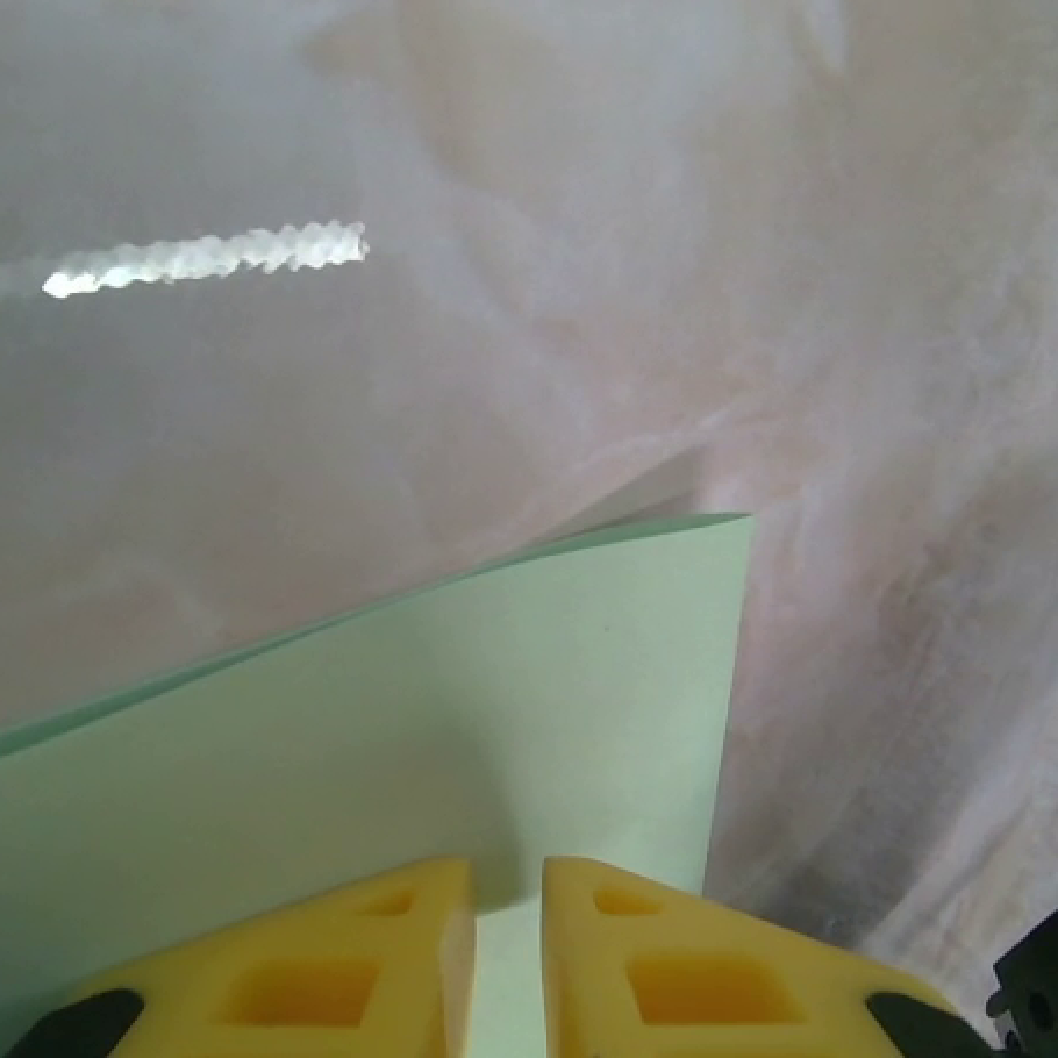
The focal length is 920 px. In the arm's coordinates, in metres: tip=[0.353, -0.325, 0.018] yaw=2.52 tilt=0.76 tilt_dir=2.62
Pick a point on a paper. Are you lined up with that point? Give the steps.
Paper: at (522, 712)
Spot straight below the gripper: (493, 891)
Gap right in the picture: about 0.003 m
Gap up in the picture: about 0.020 m
Picture right, in the arm's axes = (cos(yaw), sin(yaw)) = (cos(2.52), sin(2.52)) = (-0.813, 0.582)
Picture up, in the arm's axes = (-sin(yaw), cos(yaw)) = (-0.582, -0.813)
Move = gap right * picture right + gap up * picture up = 0.003 * (-0.813, 0.582) + 0.020 * (-0.582, -0.813) = (-0.014, -0.015) m
Target = tip + move = (0.353, -0.325) + (-0.014, -0.015) = (0.339, -0.340) m
Length of the move = sqrt((-0.014)^2 + (-0.015)^2) = 0.021 m
Lined up (within 0.02 m)? 0.021 >= 0.02, so no
